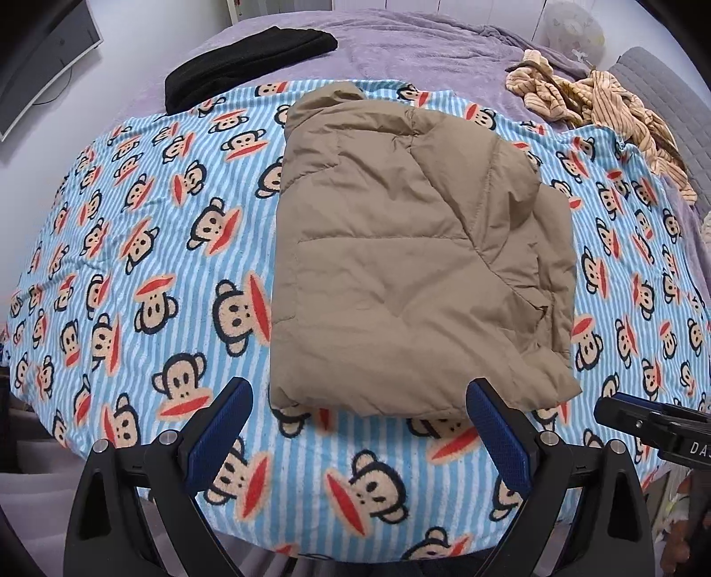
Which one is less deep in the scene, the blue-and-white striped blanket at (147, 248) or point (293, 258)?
Point (293, 258)
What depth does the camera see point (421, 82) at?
Around 461 mm
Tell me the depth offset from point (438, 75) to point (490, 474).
Around -281 mm
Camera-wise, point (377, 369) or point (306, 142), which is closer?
Point (377, 369)
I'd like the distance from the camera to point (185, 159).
Around 342 mm
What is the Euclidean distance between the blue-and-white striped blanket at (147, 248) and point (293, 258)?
Around 270 mm
